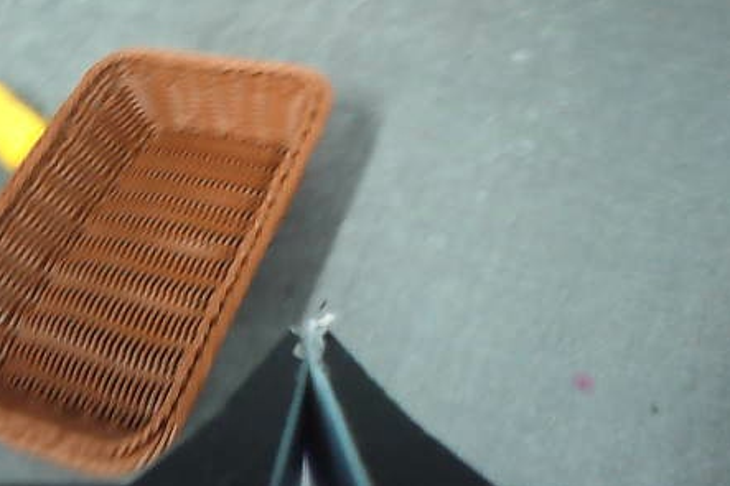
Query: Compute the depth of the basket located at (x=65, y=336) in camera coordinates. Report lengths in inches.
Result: I'd say 18.7in.
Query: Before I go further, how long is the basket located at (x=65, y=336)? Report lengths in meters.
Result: Roughly 0.276m.
